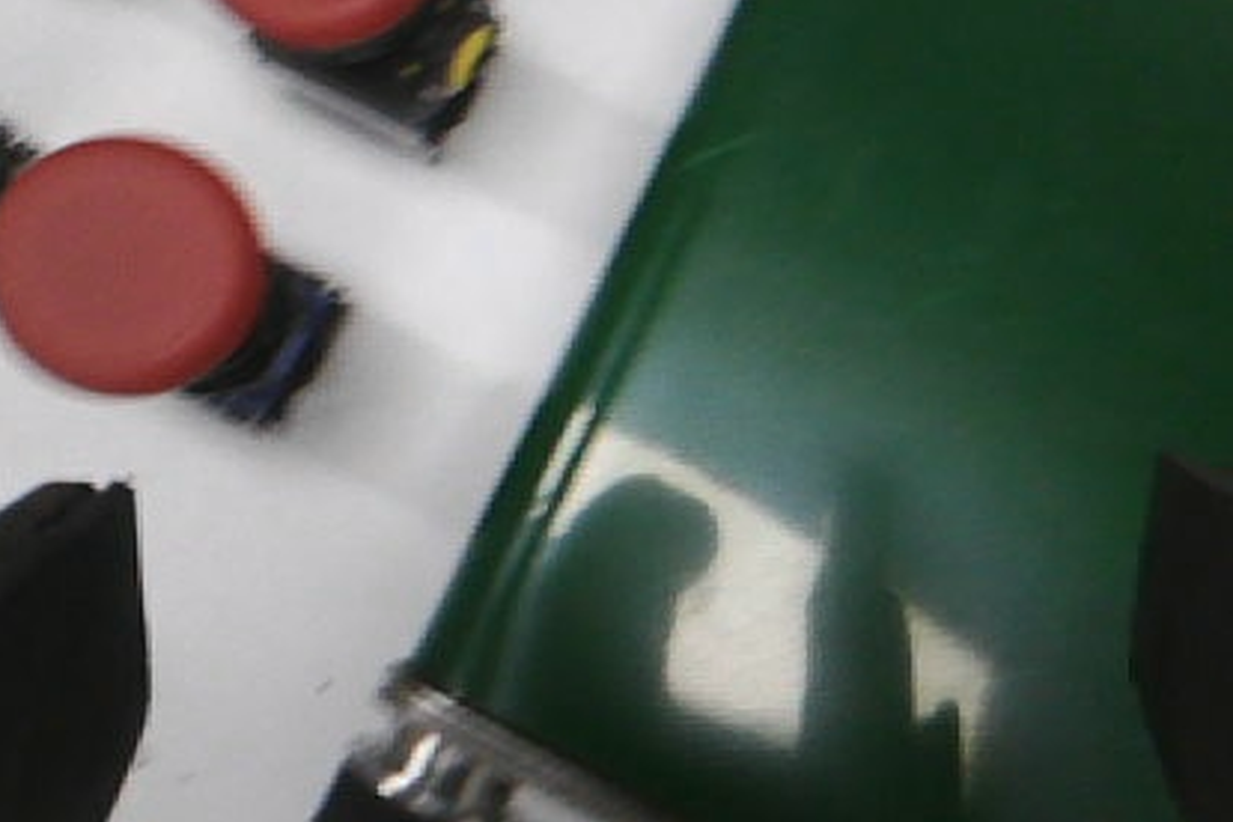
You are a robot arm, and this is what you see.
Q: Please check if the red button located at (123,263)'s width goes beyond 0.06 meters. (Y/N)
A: N.
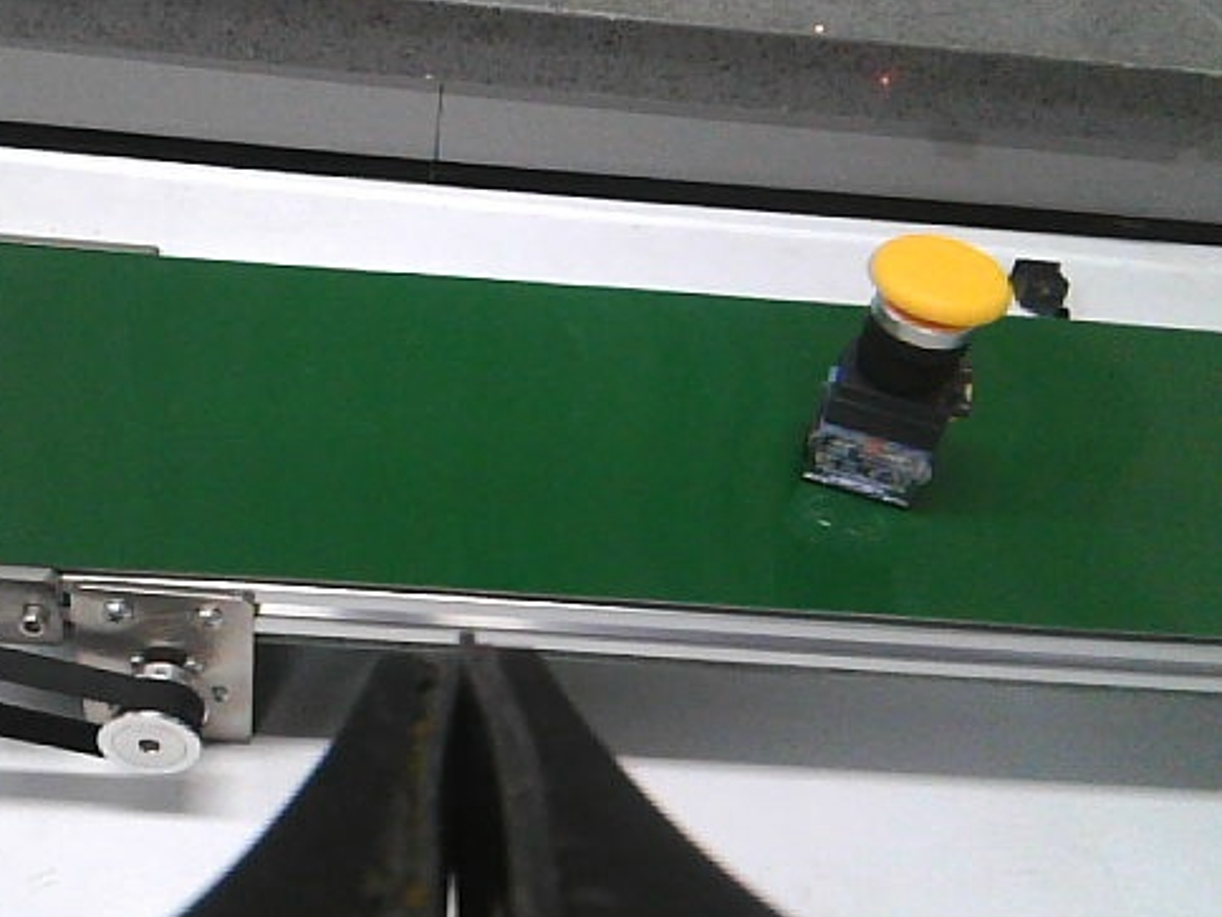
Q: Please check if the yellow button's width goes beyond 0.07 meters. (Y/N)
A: N.
